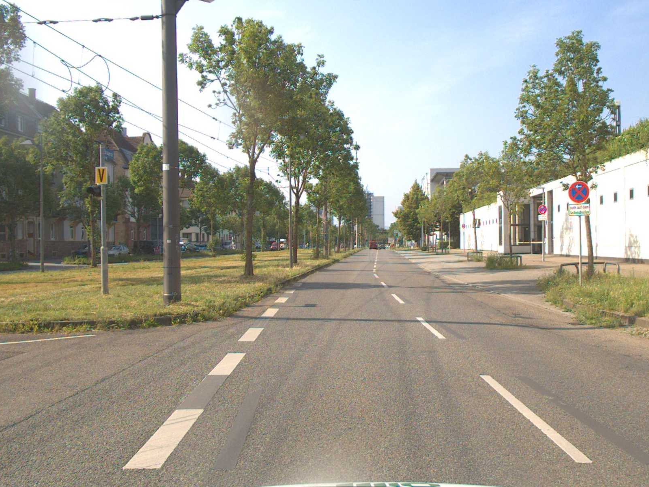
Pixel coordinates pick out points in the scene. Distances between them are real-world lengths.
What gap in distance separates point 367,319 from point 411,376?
5846 millimetres

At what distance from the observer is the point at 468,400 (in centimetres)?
663

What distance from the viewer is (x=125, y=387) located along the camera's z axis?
724 cm

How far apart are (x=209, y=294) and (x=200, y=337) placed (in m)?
6.55

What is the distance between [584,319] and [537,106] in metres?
10.6

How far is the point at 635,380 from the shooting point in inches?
303

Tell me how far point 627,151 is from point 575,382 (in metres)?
32.5

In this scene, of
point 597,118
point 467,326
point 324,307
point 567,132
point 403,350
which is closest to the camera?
point 403,350

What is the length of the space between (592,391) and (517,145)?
718 inches

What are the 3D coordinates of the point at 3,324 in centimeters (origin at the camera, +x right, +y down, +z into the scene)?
(-531, 127, 1109)

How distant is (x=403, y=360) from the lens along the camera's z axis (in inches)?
350

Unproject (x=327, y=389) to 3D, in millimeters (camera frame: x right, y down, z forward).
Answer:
(32, 1512, 7144)

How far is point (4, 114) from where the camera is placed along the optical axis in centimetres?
2719

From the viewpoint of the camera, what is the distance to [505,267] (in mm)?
33562

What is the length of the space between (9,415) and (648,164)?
108 feet

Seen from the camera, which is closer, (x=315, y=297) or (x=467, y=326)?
(x=467, y=326)

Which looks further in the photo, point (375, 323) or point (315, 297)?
point (315, 297)

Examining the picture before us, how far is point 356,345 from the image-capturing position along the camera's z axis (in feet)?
33.0

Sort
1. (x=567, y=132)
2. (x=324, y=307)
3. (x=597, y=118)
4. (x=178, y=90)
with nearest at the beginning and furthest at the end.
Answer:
(x=178, y=90), (x=324, y=307), (x=567, y=132), (x=597, y=118)

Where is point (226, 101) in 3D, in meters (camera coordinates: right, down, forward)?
(-3.35, -4.61, 22.47)

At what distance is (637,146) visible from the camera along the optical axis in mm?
34394

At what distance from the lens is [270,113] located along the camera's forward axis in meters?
22.7

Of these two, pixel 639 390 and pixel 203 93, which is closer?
pixel 639 390
